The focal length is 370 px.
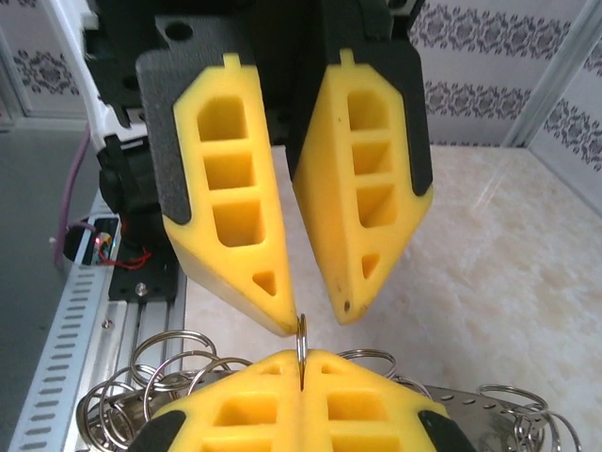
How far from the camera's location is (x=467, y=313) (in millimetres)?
458

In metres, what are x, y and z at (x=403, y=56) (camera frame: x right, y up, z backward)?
(0.026, 0.045, -0.095)

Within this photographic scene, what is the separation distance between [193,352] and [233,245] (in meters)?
0.26

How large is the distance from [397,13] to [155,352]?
0.36m

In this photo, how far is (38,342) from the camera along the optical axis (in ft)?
1.17

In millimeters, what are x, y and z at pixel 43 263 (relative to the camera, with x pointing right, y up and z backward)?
(-295, -38, -419)

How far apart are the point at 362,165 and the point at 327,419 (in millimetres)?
61

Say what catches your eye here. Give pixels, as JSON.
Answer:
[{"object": "keyring", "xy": [301, 331]}]

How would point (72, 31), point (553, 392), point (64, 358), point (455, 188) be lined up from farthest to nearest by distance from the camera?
1. point (455, 188)
2. point (553, 392)
3. point (64, 358)
4. point (72, 31)

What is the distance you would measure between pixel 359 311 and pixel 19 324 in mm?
411

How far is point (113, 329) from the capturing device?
0.38 meters

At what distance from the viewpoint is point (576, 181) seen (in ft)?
2.39

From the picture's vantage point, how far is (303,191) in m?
0.12

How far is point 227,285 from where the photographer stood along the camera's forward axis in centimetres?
8.3

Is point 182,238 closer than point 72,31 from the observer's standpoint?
Yes

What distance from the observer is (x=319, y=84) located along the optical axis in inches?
3.83

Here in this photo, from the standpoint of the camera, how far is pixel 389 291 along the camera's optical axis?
18.30 inches

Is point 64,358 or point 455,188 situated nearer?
point 64,358
